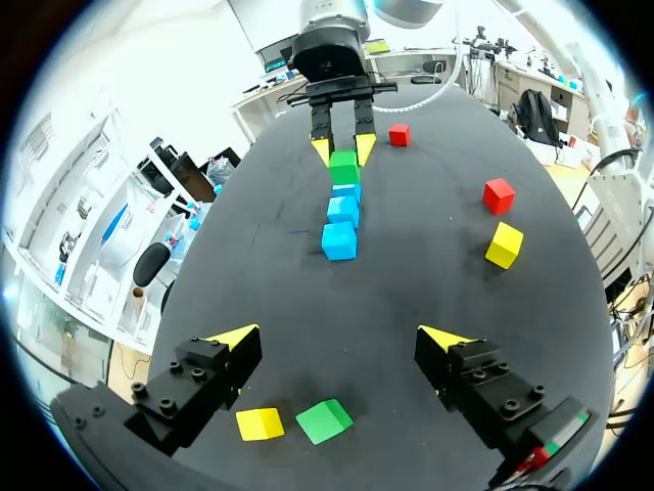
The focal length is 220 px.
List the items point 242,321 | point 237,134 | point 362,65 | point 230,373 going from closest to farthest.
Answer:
point 230,373 < point 362,65 < point 242,321 < point 237,134

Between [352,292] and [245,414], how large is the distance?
0.533 ft

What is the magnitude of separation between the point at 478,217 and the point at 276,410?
0.305m

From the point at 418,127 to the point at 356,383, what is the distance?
0.446 m

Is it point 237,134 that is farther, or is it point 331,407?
point 237,134

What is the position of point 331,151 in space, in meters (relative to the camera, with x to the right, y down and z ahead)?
(-0.007, -0.116, 0.235)

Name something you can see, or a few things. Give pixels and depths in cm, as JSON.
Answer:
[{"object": "yellow cube", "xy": [261, 421], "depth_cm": 13.3}]

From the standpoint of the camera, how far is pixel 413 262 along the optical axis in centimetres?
21.3

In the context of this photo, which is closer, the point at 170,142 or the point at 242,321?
the point at 242,321

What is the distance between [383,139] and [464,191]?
199mm

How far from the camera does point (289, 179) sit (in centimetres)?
37.4

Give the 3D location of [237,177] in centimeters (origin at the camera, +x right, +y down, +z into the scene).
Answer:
(-24.3, -17.7, 46.4)

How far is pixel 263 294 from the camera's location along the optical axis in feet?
0.809

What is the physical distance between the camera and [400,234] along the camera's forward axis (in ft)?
0.777

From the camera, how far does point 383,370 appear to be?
0.162 metres

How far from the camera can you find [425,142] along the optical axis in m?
0.327

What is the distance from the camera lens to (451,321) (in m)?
0.166

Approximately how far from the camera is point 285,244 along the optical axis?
28.1 centimetres
